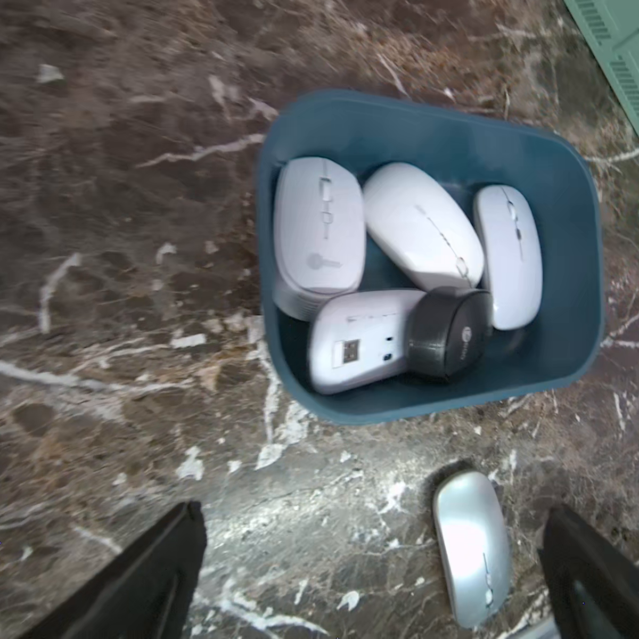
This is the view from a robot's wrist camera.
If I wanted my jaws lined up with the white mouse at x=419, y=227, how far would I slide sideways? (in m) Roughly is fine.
right 0.03m
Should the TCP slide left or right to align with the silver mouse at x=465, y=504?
right
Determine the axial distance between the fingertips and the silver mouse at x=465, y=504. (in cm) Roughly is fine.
12cm
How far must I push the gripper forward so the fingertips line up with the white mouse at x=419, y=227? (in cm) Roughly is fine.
18cm
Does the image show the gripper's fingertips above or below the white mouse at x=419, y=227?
below
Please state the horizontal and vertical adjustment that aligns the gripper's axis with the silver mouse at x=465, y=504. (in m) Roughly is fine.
right 0.07m / down 0.15m
